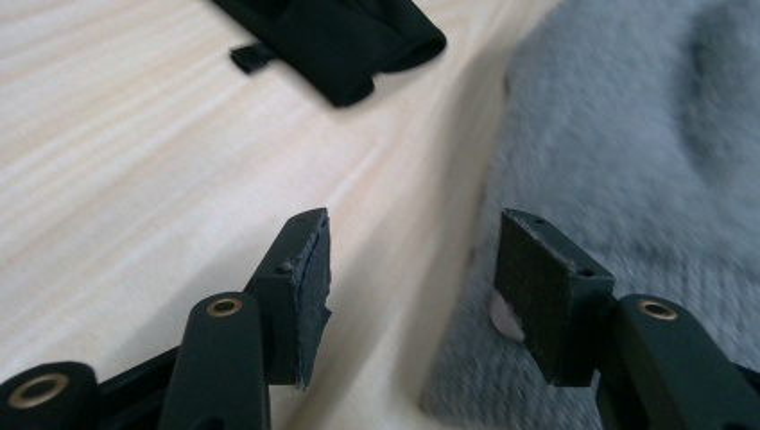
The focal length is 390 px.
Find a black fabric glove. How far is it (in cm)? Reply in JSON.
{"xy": [345, 40], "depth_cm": 17.6}
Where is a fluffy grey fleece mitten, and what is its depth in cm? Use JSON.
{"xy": [626, 156], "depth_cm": 14.8}
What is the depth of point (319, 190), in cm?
15.6
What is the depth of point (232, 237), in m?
0.138
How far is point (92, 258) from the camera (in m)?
0.121
